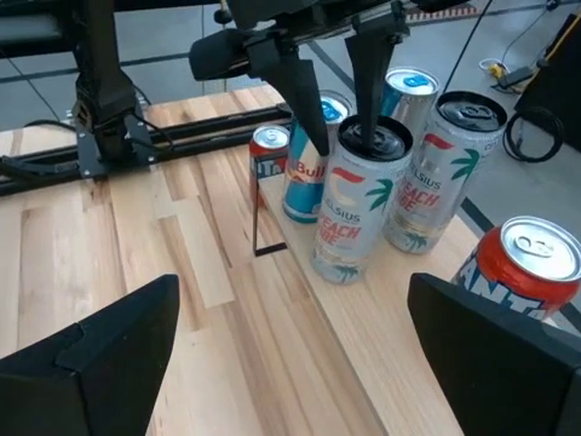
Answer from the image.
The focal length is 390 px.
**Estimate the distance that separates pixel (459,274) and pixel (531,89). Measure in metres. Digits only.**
2.300

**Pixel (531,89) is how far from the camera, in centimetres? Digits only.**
217.1

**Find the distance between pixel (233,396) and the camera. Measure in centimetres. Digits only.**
44.0

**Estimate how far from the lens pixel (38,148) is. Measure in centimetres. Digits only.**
68.1

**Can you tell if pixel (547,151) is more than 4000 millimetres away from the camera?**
Nope

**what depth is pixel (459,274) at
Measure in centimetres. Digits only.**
31.8

